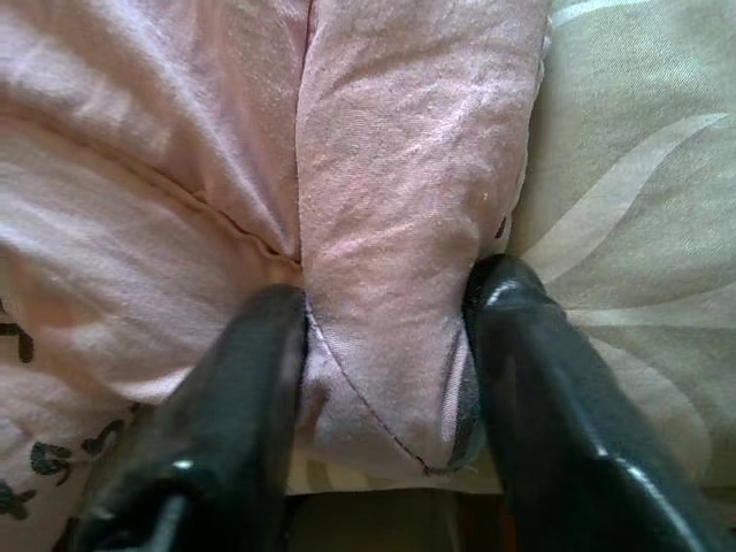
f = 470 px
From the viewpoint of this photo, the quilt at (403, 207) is 8.5 cm away.
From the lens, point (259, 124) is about 9.0 cm away.
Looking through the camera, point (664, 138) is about 9.8 cm away.
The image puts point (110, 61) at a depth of 8.1 cm.
